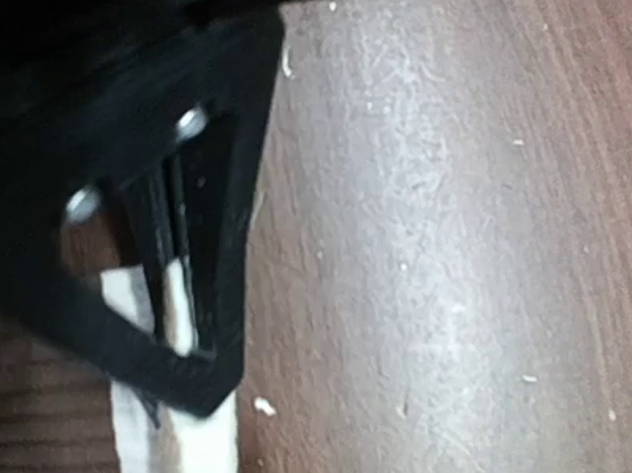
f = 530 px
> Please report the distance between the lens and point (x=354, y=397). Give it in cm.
around 12.7 centimetres
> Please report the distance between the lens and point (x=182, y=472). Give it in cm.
around 11.0 centimetres
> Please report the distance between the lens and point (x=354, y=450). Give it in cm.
around 12.5 centimetres
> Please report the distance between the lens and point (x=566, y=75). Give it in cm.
around 14.9 centimetres
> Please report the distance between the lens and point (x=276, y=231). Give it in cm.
around 12.9 centimetres
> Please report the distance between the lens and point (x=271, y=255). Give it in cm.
around 12.8 centimetres
